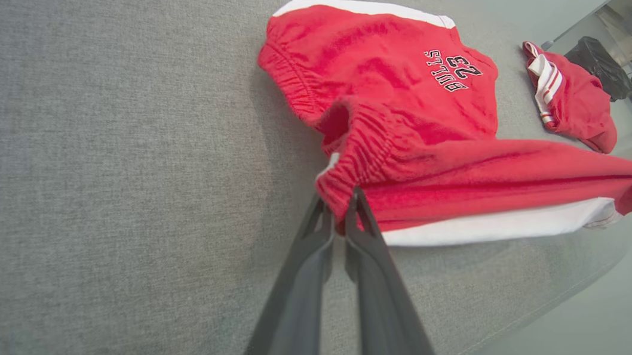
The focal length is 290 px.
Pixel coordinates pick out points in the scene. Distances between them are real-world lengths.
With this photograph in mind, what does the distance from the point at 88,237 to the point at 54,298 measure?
0.03 metres

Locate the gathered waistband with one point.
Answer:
(360,153)

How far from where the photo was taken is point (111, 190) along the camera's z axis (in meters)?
0.15

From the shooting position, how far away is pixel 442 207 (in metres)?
0.15

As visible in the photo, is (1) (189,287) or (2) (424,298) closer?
(1) (189,287)

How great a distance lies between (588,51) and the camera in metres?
0.95

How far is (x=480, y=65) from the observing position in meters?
0.34

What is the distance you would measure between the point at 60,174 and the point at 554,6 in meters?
1.30

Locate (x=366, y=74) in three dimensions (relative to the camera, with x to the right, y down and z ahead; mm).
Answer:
(40, -80, 224)

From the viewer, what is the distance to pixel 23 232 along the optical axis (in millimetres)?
133

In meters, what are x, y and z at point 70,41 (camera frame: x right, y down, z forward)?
(-0.143, -0.080, 0.171)

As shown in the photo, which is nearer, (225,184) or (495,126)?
(225,184)

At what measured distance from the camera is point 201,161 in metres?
0.17

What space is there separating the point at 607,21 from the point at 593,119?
13.273 feet

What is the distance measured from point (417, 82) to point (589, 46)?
47.40 inches

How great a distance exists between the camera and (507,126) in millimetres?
335

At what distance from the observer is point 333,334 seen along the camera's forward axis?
178 mm

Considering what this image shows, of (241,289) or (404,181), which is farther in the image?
(241,289)
